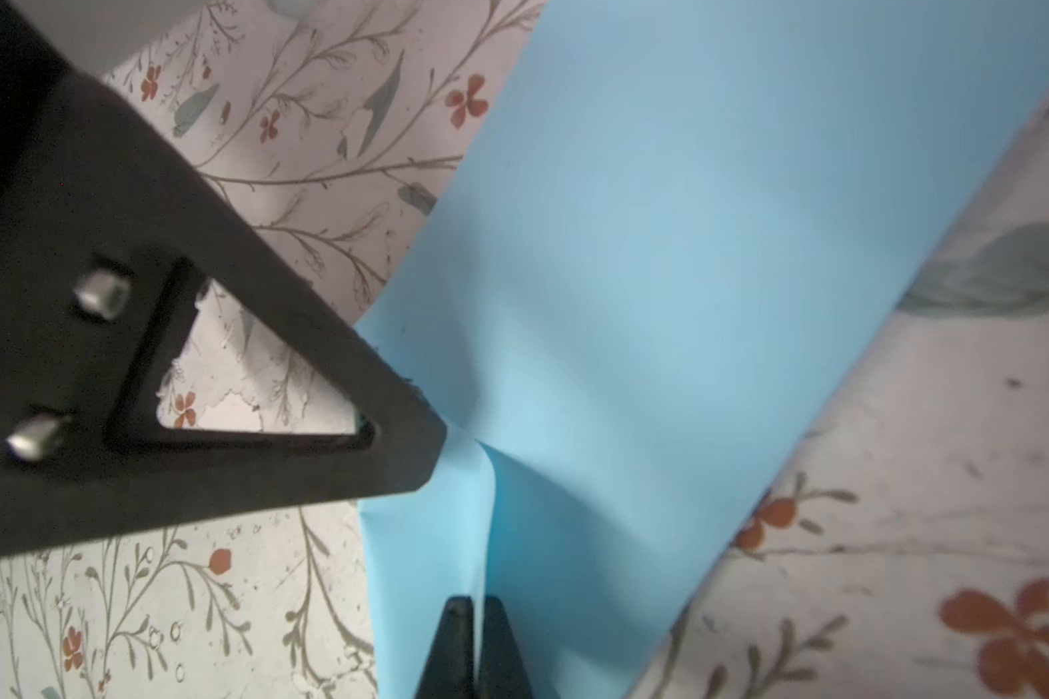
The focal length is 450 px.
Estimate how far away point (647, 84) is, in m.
0.098
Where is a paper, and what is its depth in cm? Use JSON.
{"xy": [730, 155], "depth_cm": 8.7}
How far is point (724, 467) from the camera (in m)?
0.081
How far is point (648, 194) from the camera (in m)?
0.094
